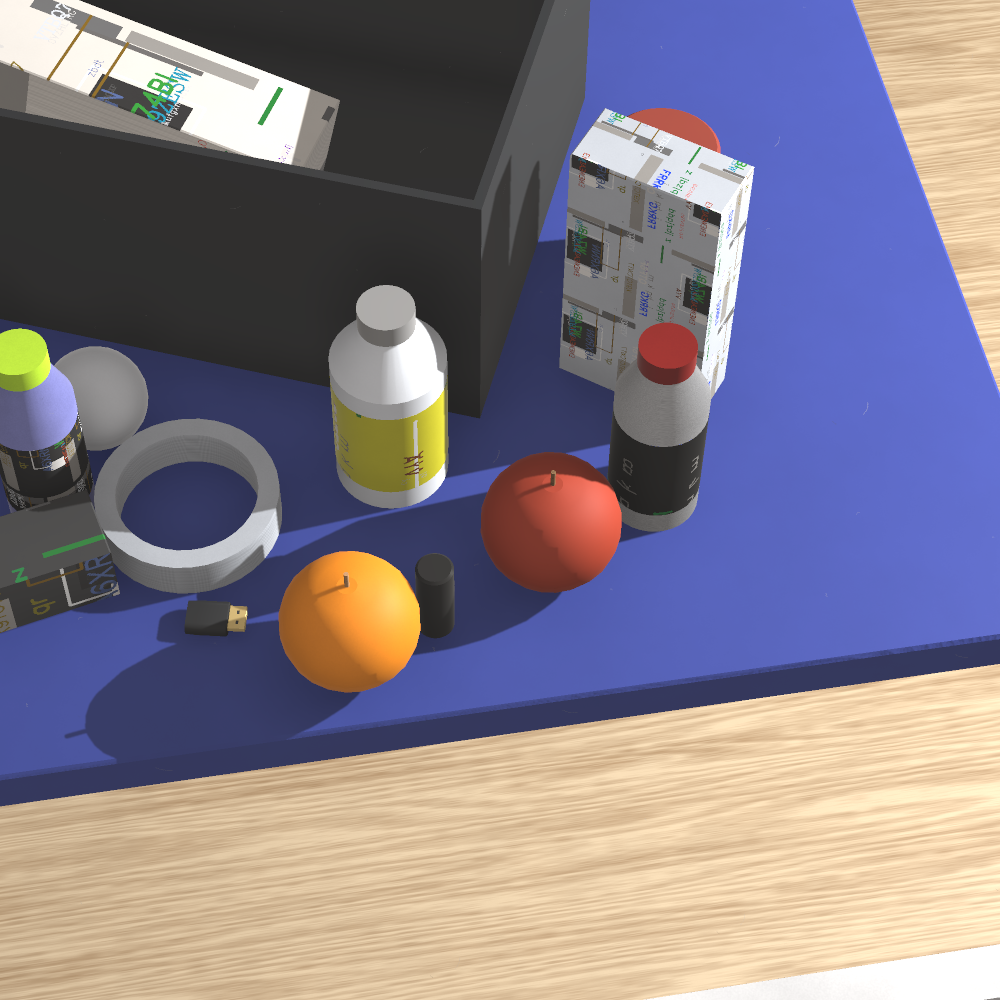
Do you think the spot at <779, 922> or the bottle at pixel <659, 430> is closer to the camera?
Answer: The bottle at pixel <659, 430> is nearer the lens.
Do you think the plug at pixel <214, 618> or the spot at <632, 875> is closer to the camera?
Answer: The plug at pixel <214, 618> is nearer the lens.
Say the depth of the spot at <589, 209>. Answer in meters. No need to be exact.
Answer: About 1.2m.
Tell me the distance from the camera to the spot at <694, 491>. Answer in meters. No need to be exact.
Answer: Estimated at 1.3m.
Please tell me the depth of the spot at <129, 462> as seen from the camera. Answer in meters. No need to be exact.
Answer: Looks like 1.3m.
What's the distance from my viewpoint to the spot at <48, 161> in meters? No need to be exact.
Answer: Approximately 1.2m.
